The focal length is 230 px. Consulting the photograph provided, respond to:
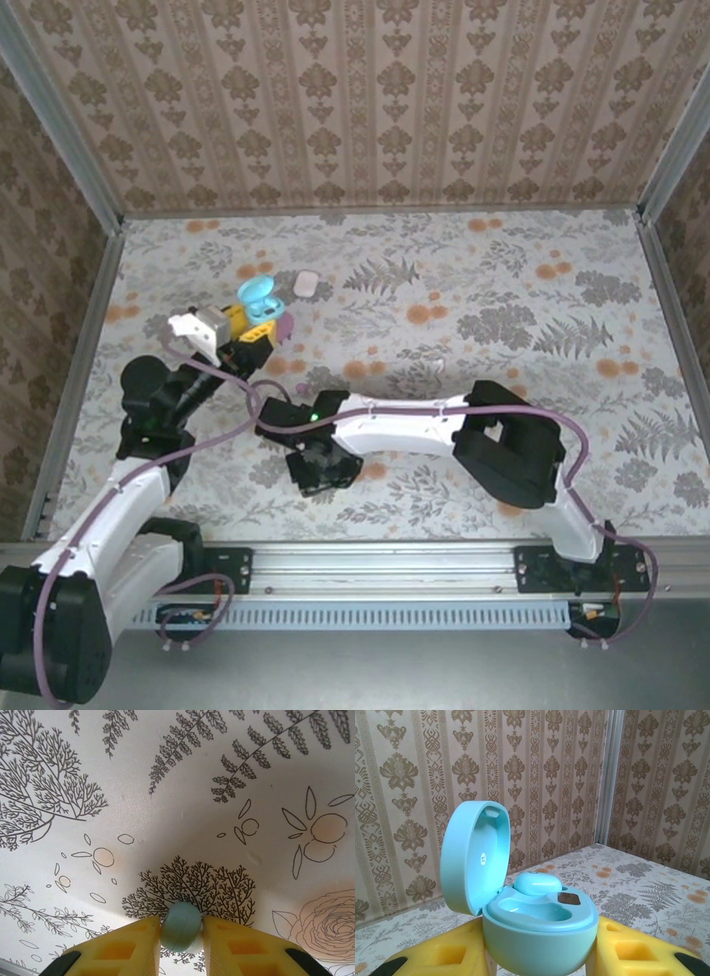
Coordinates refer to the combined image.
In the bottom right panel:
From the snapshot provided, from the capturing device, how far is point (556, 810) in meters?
0.79

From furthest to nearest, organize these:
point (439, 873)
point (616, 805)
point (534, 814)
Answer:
point (616, 805) > point (534, 814) > point (439, 873)

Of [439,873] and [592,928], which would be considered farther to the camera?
[439,873]

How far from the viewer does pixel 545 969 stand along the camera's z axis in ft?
0.21

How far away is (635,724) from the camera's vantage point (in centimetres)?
78.5

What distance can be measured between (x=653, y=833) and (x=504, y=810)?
2.787 feet

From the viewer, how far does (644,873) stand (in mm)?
695

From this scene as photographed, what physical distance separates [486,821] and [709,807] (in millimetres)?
797

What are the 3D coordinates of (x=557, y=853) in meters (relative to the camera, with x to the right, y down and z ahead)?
(0.095, 0.039, 0.858)

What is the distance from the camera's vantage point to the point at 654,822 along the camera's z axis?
81.0 cm

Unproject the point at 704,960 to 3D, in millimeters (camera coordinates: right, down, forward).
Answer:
(304, 207, 398)

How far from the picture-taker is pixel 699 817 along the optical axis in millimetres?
698

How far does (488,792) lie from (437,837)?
0.563 feet

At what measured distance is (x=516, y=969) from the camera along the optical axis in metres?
0.07

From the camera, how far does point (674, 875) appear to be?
689mm

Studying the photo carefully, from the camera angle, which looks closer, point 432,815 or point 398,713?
point 398,713

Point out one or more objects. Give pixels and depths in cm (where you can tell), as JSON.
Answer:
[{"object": "teal charging case", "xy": [542, 936], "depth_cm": 6.1}, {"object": "lid", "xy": [471, 853]}]

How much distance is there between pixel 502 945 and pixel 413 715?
1.749 feet
